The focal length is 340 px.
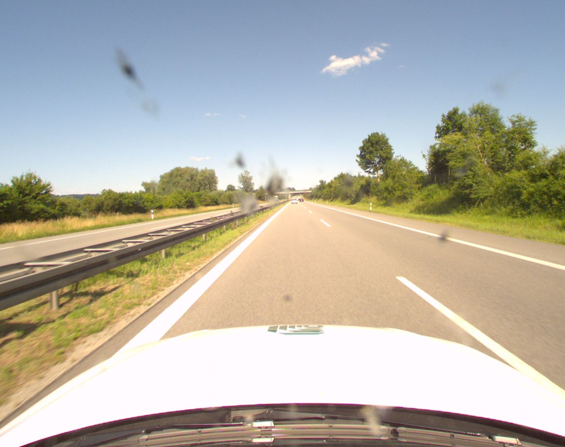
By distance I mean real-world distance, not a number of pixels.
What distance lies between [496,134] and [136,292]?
31.9 m

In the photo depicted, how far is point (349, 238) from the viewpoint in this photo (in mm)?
12759

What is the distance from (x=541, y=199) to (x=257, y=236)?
14.1 metres

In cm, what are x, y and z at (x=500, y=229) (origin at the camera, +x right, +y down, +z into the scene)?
(937, 25, 1444)

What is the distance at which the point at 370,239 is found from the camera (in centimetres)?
1219

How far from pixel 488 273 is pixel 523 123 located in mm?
24558

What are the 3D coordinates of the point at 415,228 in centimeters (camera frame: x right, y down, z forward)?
(647, 18, 1644)

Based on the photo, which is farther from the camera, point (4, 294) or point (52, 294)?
point (52, 294)

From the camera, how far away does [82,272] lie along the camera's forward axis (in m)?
5.04

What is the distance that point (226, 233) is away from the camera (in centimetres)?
1424

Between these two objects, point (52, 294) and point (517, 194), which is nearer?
point (52, 294)

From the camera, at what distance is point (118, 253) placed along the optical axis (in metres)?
5.94

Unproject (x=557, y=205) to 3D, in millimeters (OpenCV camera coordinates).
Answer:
(12742, -858, 15378)

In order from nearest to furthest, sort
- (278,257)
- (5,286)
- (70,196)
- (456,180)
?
1. (5,286)
2. (278,257)
3. (456,180)
4. (70,196)

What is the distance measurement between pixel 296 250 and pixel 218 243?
119 inches

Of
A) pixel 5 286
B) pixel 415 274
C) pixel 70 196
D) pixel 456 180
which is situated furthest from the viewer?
pixel 70 196

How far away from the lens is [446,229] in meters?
15.7

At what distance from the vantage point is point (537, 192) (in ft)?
55.0

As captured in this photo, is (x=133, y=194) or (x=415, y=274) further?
(x=133, y=194)

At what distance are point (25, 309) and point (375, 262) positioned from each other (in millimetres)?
6469

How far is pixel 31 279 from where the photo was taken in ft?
13.2

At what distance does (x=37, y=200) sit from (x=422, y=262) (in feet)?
125

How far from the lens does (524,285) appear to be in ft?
18.8
